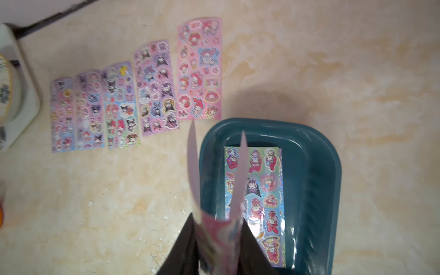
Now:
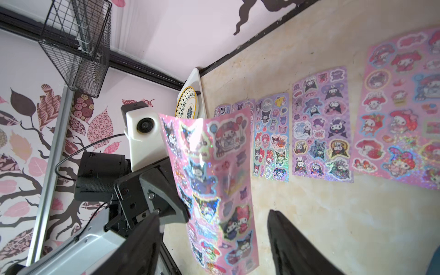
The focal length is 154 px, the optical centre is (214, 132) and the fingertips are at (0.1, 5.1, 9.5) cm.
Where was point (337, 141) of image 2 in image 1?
[167, 100]
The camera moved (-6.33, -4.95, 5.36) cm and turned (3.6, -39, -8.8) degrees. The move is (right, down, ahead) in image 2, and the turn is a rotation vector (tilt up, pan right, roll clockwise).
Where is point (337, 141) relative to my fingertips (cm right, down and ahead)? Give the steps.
Match in image 1: (167, 100)
Lens distortion: small
Corrected for the turn = (167, 100) rotated by (-3.6, 39, 8.8) degrees = (281, 111)
Shift in x = 281 - 337 = -56 px
Pixels from centre = 281 - 214 = 67 px
Depth = (focal length * move right - pixels from centre * move ahead) / shift = (154 * (-6.33) - 67 * 5.36) / (-56) = (-974.82 - 359.12) / (-56) = -1333.94 / (-56) = 23.8 cm
Right of the camera = (x - centre x) * depth / focal length = (337 - 214) * 23.8 / 154 = 19.0 cm
Down from the camera = (y - centre y) * depth / focal length = (141 - 132) * 23.8 / 154 = 1.4 cm
Offset = (right, down, depth) - fingertips = (19.0, 1.4, 23.8) - (0.1, 5.1, 9.5) = (18.9, -3.7, 14.3) cm
Between the fingers? no
